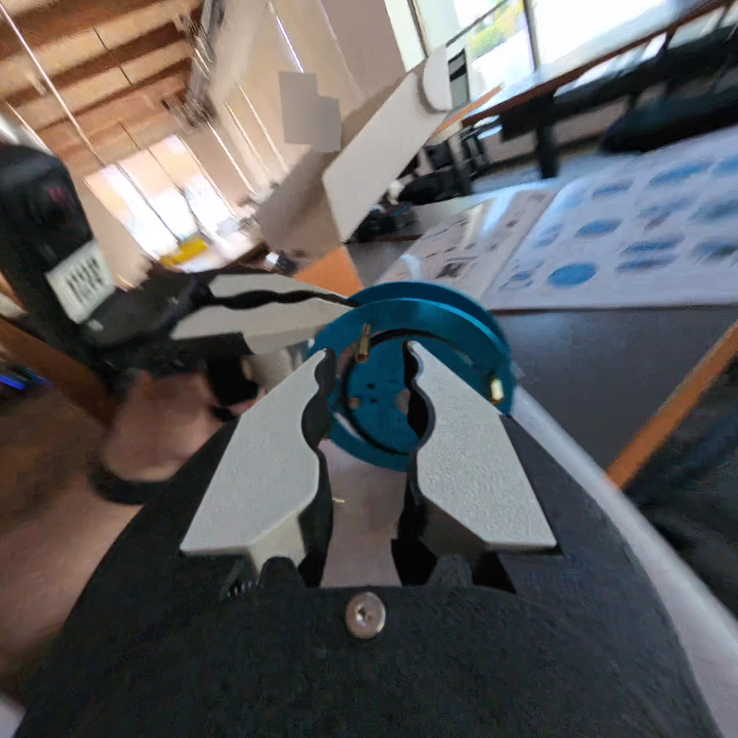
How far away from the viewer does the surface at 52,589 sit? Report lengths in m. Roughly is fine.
0.26 m
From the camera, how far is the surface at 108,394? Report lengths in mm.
2258 mm
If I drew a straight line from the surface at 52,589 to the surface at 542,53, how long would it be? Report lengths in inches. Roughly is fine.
171 in
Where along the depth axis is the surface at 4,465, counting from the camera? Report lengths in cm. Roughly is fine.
335 cm
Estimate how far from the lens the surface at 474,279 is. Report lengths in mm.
389 mm
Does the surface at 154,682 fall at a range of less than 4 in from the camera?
yep
